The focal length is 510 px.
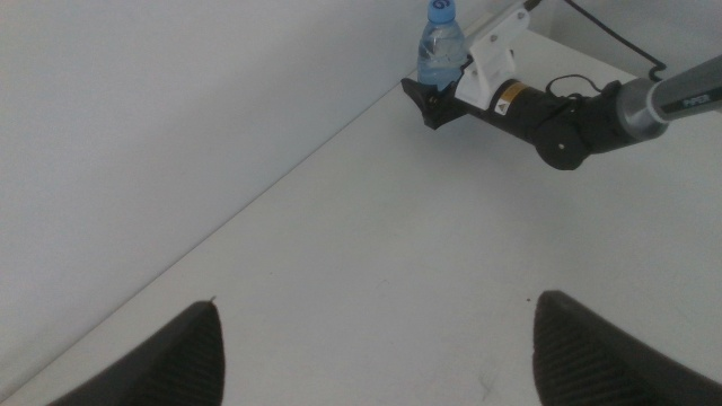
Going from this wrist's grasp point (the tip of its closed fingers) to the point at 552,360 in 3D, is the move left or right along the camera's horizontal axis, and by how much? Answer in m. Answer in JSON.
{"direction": "right", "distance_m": 0.036}

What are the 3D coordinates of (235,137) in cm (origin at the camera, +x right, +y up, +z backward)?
(-15.0, 8.0, -61.1)

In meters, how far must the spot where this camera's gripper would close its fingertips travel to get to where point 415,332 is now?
0.466

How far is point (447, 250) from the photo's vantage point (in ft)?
2.037

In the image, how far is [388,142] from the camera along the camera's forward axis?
2.439 ft

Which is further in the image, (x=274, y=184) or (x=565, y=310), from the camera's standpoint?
(x=274, y=184)

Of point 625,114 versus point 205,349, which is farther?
point 625,114

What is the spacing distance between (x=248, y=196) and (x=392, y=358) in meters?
0.290

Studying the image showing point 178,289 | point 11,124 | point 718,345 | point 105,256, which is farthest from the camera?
point 178,289

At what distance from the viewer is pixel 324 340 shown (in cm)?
57.8

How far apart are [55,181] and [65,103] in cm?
7.8

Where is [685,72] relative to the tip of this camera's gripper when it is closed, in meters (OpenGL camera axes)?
(0.253, 0.135, -0.286)

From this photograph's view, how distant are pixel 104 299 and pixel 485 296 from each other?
0.440m

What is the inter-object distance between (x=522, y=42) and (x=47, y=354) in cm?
78.1

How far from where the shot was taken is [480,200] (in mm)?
653

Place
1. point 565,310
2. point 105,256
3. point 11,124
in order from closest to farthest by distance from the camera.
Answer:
point 565,310
point 11,124
point 105,256

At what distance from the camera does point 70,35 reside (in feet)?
1.349

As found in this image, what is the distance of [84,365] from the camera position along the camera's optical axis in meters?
0.585

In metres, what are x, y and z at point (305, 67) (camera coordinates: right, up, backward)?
(-0.069, 0.169, -0.632)

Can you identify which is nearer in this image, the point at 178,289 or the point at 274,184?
the point at 178,289

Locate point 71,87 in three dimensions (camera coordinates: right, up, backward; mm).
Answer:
(-245, 99, -434)

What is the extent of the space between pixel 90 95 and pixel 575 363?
466 mm

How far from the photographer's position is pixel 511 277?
1.904 ft

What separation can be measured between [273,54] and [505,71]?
26.9cm

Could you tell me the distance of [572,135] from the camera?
1.663 ft

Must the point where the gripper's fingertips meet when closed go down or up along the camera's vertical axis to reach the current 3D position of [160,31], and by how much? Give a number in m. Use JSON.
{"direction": "up", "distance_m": 0.188}

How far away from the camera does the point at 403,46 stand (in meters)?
0.749
